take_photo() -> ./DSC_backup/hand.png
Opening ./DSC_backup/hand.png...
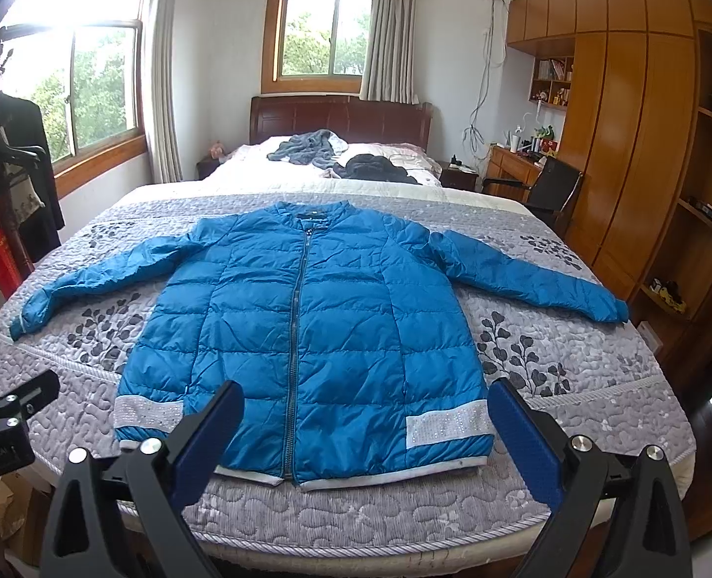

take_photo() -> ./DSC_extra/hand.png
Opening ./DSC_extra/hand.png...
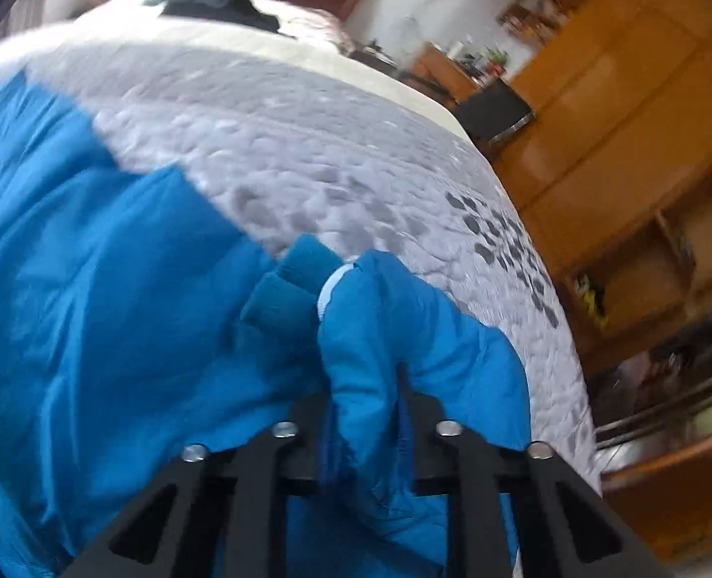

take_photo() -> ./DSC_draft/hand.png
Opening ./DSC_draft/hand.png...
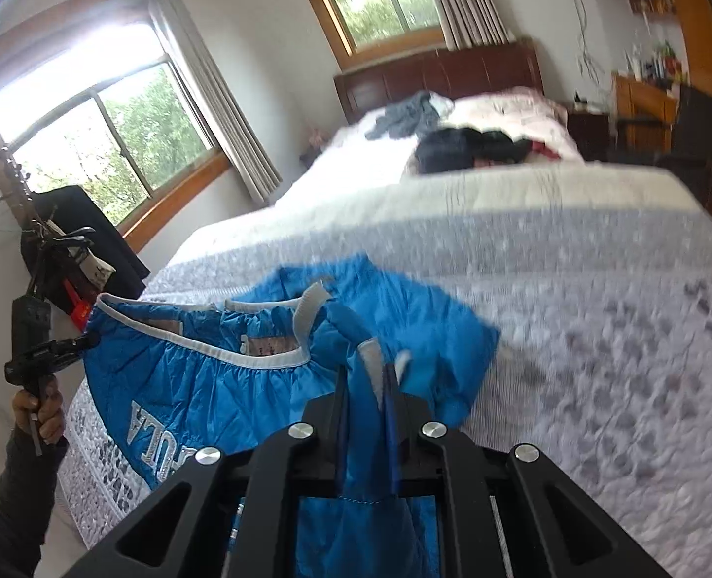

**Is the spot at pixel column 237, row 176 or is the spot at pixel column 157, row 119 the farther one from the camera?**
My answer is the spot at pixel column 237, row 176.

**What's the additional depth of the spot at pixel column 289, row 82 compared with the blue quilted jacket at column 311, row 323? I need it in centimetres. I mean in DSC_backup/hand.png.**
Roughly 223.9 cm farther from the camera.

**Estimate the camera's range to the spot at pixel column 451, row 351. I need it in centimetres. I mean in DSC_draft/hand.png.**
Approximately 25.3 cm.

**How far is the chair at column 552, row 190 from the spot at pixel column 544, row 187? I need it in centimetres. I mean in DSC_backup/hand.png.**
It's about 11.1 cm.

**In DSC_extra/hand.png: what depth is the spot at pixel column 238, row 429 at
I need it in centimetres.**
9.5 cm or so.

